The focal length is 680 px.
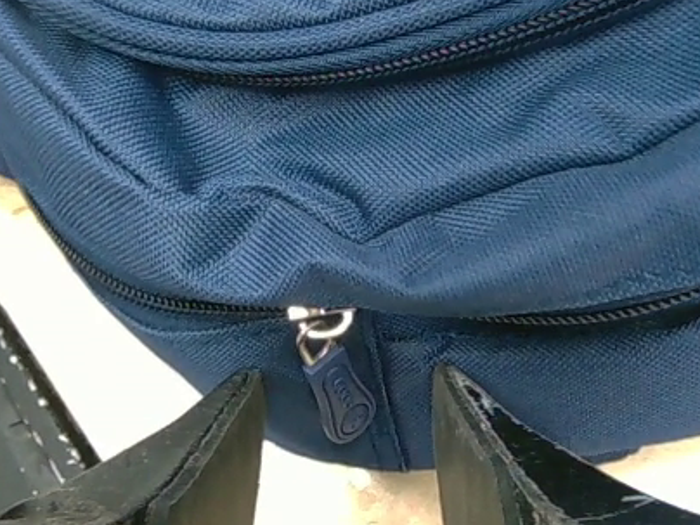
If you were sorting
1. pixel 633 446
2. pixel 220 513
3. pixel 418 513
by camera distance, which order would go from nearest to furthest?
1. pixel 220 513
2. pixel 633 446
3. pixel 418 513

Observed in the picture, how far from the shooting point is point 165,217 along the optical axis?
0.387ft

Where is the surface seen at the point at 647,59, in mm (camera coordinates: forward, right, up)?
(109, 47, 32)

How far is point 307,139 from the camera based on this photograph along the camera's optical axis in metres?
0.122

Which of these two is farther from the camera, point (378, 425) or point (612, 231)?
point (378, 425)

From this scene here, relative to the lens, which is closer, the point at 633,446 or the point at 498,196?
the point at 498,196

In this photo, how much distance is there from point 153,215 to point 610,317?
8.4 centimetres

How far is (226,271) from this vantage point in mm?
119

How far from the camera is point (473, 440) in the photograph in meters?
0.097

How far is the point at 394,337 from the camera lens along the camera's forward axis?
13.7 centimetres

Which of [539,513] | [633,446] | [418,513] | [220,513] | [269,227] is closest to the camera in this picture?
[539,513]

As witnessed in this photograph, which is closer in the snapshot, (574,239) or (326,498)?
(574,239)

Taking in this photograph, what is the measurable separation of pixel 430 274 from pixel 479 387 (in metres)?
0.030

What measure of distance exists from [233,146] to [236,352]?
0.042m

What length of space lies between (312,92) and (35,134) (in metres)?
0.052

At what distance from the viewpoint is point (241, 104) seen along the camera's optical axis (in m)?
0.126

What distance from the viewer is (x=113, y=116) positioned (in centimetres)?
12.2

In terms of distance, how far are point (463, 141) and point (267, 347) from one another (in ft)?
0.184

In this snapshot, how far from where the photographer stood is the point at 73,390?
0.843 feet

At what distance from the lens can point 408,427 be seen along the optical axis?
0.150m

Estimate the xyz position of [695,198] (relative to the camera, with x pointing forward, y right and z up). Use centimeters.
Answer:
(9.8, 5.0, 0.9)

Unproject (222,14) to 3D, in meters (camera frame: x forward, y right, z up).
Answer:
(0.118, -0.022, 0.042)

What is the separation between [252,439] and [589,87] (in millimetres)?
84
